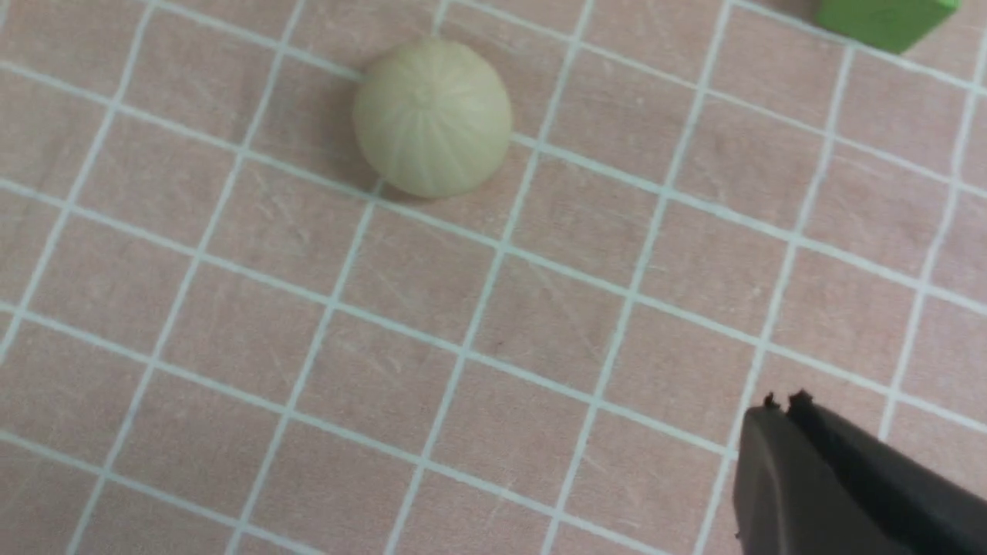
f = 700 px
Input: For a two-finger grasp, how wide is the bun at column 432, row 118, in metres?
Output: 0.052 metres
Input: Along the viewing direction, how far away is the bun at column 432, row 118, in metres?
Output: 0.217 metres
